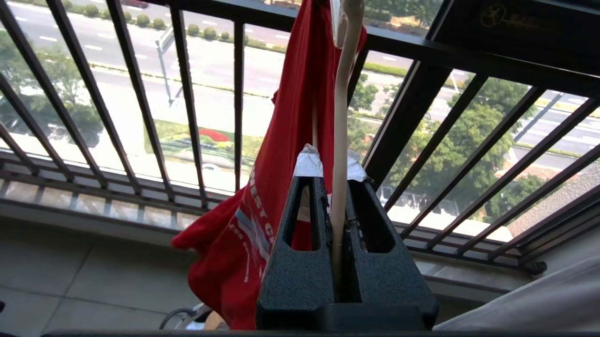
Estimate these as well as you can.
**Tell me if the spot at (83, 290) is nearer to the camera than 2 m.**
Yep

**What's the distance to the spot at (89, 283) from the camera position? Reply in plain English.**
From where the picture was taken, the spot at (89, 283) is about 1.24 m away.

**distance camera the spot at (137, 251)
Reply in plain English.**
The camera sees the spot at (137, 251) at a depth of 1.33 m.

